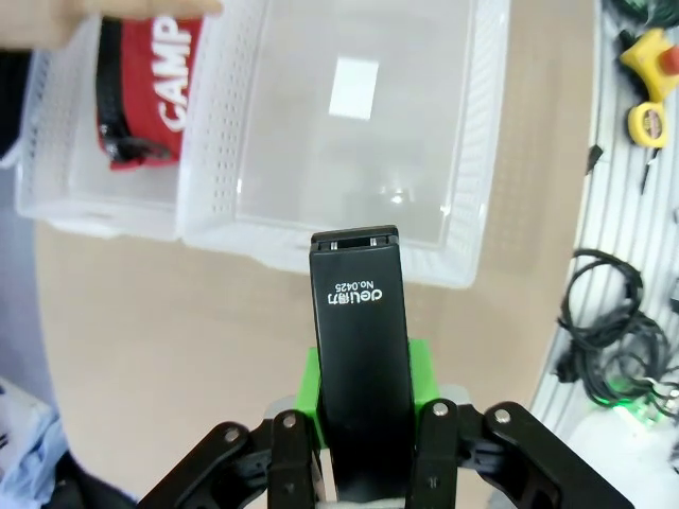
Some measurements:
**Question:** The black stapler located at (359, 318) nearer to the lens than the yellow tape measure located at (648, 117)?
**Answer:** yep

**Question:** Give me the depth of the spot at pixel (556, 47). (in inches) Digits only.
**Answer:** 10.9

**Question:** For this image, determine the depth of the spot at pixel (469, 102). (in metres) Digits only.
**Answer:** 0.288

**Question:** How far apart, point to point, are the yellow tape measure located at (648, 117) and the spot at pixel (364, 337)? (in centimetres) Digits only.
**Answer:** 50.0

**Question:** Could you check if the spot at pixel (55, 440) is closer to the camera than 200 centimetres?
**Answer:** yep

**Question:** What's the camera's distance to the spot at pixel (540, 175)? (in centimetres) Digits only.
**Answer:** 30.4

